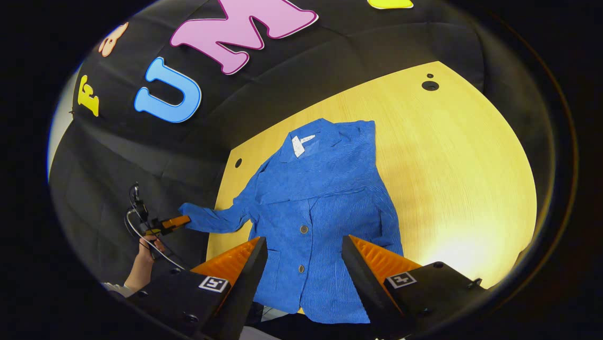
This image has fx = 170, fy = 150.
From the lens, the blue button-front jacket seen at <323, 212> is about 0.374 metres away.
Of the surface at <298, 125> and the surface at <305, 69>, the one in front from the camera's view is the surface at <305, 69>.
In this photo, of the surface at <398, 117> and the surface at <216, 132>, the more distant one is the surface at <216, 132>.
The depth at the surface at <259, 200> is 0.535 metres.
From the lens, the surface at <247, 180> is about 0.663 metres away.
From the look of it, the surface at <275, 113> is 0.655 metres from the camera.
